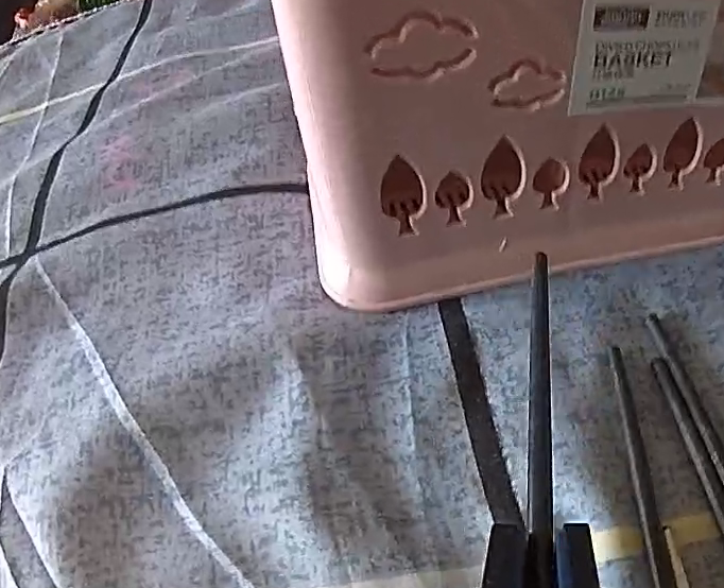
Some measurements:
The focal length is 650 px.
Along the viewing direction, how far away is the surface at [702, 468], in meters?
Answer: About 0.136 meters
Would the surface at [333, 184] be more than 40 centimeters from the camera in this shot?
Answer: No
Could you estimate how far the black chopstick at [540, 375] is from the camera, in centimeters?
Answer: About 14.8 centimeters
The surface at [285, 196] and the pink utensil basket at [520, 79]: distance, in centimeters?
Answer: About 11.2 centimeters
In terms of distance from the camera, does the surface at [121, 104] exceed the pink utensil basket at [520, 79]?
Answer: Yes
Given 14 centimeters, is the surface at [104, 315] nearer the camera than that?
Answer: No
